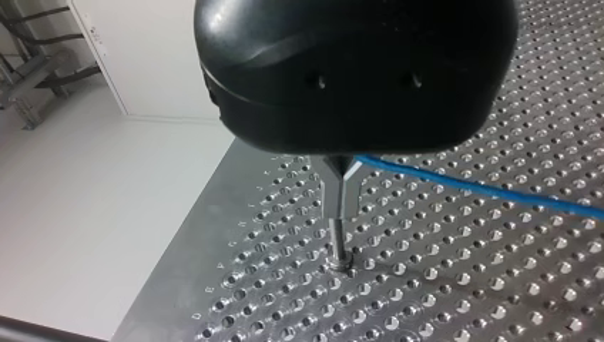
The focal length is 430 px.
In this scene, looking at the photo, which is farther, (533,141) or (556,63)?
(556,63)

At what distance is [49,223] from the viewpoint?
4.644ft

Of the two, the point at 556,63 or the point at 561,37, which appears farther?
the point at 561,37

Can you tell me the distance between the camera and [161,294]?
0.301 metres

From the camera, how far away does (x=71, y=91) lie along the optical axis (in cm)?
201.3

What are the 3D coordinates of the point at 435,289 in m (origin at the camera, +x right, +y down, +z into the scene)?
(0.082, 0.070, 0.277)

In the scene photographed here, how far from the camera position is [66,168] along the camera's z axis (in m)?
1.605

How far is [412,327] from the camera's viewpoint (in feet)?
0.855

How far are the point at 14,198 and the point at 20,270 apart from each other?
0.356 metres

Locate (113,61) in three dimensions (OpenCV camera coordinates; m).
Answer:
(-0.697, -0.430, 1.574)

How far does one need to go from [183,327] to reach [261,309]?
0.168ft

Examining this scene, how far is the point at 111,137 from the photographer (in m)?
1.713

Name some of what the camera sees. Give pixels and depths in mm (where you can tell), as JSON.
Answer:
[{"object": "thin post", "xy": [339, 247], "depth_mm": 289}, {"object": "blue cable", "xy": [462, 187]}]

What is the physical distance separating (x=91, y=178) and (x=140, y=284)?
549 millimetres

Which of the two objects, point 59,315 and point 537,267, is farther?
point 59,315

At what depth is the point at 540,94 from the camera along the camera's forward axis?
41.3 cm

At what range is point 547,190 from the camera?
1.070 feet

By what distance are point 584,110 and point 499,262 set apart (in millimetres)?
202
